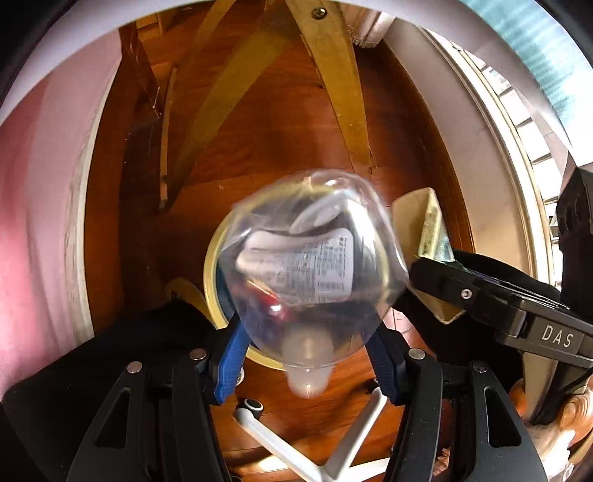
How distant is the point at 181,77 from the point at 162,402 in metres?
0.874

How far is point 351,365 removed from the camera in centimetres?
52.4

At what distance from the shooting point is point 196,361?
7.2 cm

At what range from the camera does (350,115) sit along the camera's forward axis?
0.237m

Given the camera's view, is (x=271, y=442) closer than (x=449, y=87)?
Yes

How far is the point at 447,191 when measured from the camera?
0.618 meters

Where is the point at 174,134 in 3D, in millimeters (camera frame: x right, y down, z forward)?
(-362, -327, 493)

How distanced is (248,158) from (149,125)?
1.159 ft

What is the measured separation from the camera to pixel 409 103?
660 millimetres

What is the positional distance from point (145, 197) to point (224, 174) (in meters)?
0.219

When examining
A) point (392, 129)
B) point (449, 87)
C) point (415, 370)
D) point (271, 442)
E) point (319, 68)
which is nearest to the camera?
point (415, 370)

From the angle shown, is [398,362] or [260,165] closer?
[398,362]

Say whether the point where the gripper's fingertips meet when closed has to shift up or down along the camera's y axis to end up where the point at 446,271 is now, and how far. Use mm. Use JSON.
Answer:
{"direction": "up", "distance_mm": 25}

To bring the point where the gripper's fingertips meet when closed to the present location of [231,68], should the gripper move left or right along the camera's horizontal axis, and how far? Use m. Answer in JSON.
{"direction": "left", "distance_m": 0.067}

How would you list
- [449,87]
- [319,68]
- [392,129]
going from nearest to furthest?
[319,68] < [449,87] < [392,129]

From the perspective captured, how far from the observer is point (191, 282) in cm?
46.0

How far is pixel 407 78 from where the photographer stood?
612 millimetres

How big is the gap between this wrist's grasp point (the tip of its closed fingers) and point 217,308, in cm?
16.1

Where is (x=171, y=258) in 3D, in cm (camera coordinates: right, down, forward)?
(-31.1, 1.4, 47.0)

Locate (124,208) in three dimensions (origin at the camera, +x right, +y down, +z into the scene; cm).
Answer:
(-47.0, -11.5, 44.8)

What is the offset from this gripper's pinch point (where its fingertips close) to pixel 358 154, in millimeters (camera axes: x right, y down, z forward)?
(91, -198, 219)

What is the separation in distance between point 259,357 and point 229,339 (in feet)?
0.618

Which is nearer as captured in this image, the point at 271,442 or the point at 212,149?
the point at 271,442

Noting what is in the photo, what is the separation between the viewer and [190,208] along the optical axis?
0.492 metres

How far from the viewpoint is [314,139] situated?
1.912 ft

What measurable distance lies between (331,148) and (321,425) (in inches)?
30.23

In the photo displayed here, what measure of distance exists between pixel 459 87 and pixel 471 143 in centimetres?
18.1
